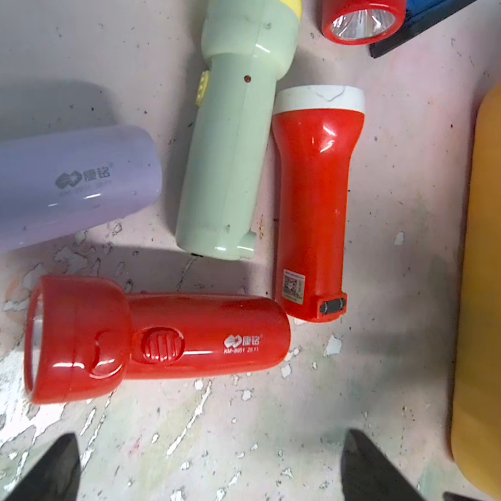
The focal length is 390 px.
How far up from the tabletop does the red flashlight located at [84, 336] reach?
approx. 45 millimeters
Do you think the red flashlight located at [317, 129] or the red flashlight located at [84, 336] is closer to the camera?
the red flashlight located at [84, 336]
